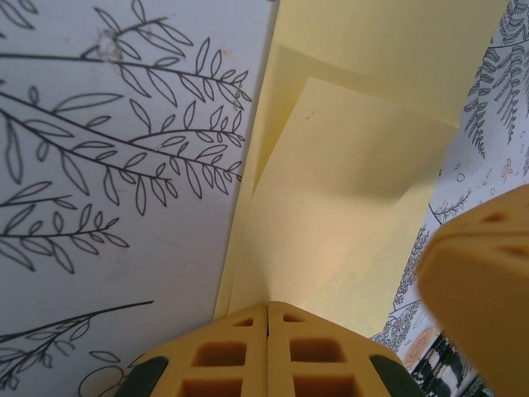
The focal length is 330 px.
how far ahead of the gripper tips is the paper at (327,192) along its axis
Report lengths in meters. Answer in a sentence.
In the gripper's forward direction, the gap from the tips to the paper at (327,192) measures 0.014 meters.

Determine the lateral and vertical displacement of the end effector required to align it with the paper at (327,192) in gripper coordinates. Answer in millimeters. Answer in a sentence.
The sideways and vertical offset from the gripper's axis to the paper at (327,192) is 17 millimeters right and 34 millimeters up.

